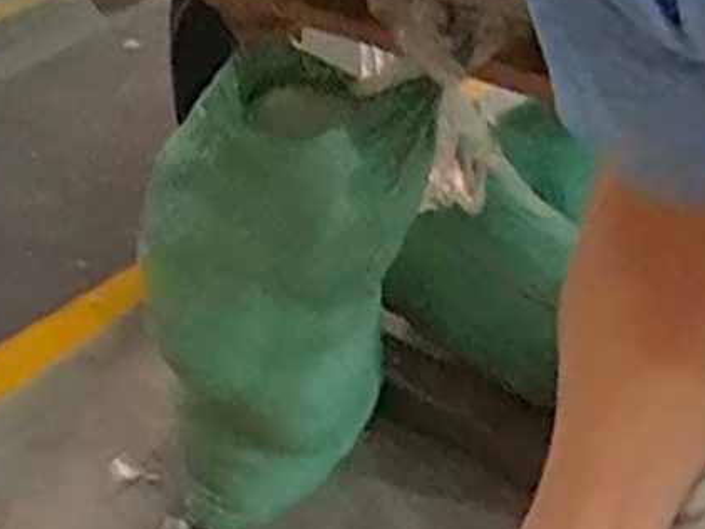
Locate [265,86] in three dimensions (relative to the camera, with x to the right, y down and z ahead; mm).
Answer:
(-94, -193, 1168)

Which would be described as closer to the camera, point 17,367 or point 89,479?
point 89,479

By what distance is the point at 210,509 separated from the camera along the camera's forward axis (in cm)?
144.0

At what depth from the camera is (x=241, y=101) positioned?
3.779ft

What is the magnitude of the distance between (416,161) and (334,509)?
560 millimetres

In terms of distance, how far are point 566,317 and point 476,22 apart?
561mm

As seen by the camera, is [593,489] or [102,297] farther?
[102,297]

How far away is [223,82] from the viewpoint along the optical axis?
1.141 m

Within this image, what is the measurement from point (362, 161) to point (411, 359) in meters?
0.518

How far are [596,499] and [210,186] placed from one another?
645 millimetres

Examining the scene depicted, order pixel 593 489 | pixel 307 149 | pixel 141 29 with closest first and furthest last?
pixel 593 489 → pixel 307 149 → pixel 141 29

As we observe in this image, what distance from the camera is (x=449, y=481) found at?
4.830 feet

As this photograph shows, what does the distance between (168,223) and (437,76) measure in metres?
0.317

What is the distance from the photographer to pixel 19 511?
1466 mm

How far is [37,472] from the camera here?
4.963ft

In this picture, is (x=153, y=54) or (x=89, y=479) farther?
(x=153, y=54)

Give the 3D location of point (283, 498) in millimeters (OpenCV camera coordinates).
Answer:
(-89, 302, 1395)

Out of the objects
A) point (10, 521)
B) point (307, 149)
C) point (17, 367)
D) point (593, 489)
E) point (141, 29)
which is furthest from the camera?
point (141, 29)

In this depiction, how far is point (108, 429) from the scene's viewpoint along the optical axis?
5.100ft

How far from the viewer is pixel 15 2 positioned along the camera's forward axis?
8.405 ft

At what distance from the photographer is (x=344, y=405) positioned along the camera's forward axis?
135.4 centimetres

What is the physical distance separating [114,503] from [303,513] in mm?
267

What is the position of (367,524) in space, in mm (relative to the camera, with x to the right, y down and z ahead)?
(20, 347, 1446)
